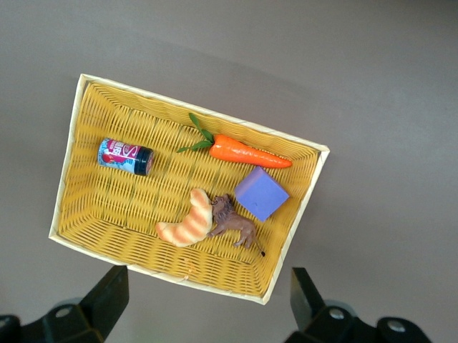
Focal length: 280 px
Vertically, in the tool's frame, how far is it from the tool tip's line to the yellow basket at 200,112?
up by 11.9 cm
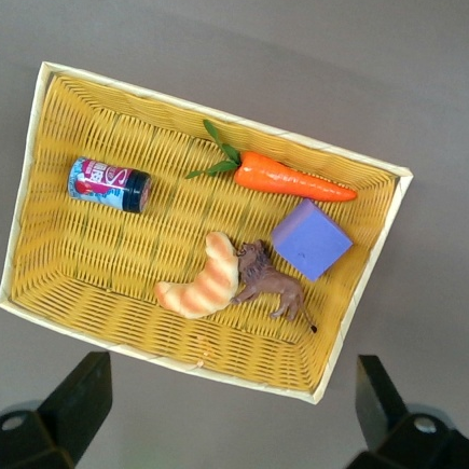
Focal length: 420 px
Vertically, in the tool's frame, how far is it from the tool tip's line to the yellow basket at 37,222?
up by 1.2 cm
